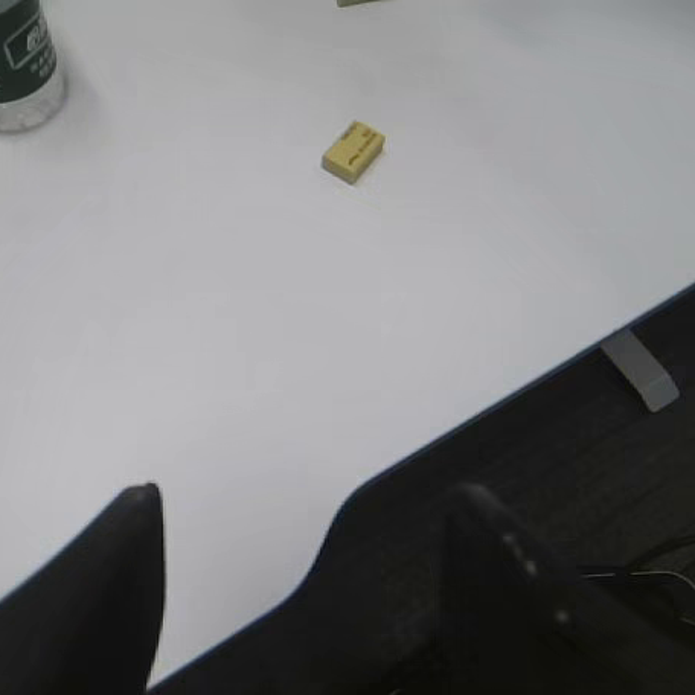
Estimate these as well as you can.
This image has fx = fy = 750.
What's the remaining forward stroke to the yellow eraser @ (360, 145)? Roughly is fine. 12 in
Horizontal alignment with the yellow eraser @ (360, 145) requires moving which way, left or right? right
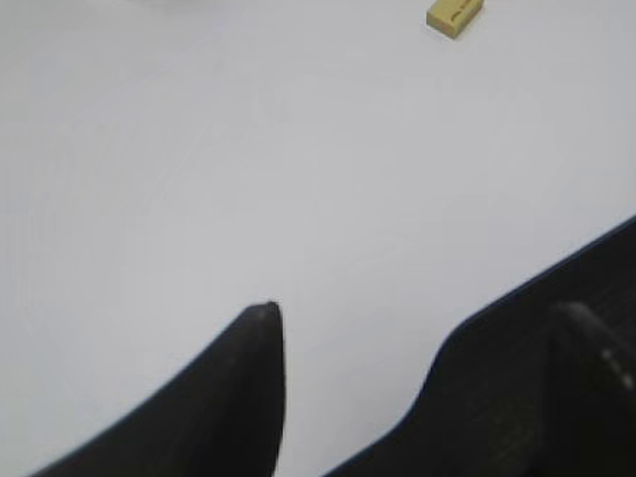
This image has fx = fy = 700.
What's the remaining forward stroke to the yellow eraser @ (461, 3)? Roughly is fine. 12 in
Horizontal alignment with the yellow eraser @ (461, 3) requires moving which way, left or right? right
